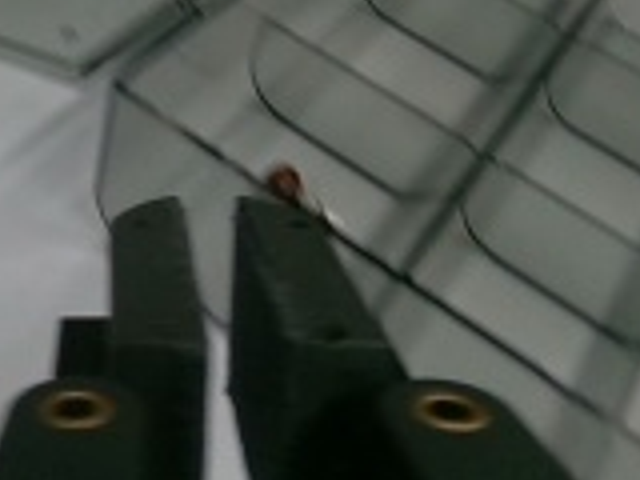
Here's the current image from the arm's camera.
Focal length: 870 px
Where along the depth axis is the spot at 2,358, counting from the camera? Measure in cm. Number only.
16.5
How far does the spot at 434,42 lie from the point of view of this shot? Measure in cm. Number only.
26.7
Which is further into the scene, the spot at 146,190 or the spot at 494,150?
spot at 494,150
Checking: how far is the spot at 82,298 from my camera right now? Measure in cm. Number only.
17.9
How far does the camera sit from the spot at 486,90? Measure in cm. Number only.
26.2
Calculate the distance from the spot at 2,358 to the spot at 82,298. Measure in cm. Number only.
2.2
